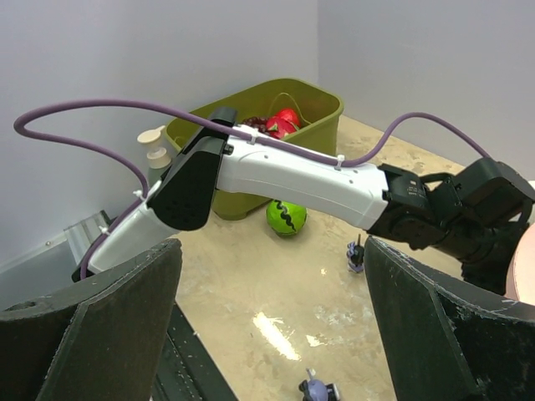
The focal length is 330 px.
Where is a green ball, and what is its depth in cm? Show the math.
Pixel: (287, 217)
Opposite edges: (266, 214), (303, 224)
Apparent span = √((303 - 266)² + (224 - 214)²) = 38 px
Real span ≈ 7.8 cm
Depth = focal length · real span / apparent span = 330 · 7.8 / 38 = 67.7 cm
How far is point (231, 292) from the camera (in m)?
0.605
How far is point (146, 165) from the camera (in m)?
0.831
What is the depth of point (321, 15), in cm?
91.6
